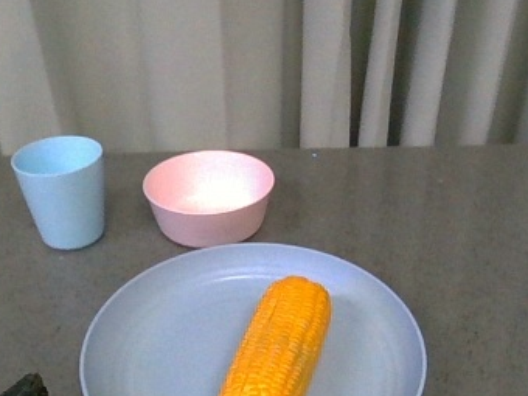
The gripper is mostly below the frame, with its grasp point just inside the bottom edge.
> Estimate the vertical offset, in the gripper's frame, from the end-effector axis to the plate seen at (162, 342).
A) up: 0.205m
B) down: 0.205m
B
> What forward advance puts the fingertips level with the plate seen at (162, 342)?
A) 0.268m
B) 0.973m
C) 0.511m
A
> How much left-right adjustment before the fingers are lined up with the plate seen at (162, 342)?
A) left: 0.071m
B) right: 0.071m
A
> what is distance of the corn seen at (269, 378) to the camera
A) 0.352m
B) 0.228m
A
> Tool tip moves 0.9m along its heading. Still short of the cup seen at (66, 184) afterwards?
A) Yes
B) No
B
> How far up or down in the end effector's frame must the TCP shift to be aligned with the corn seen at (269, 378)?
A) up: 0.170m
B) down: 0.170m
B
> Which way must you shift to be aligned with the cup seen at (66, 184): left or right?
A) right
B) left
B
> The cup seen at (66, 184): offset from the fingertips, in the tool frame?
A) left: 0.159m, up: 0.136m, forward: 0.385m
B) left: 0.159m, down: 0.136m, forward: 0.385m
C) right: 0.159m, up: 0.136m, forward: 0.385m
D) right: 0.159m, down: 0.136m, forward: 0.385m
B
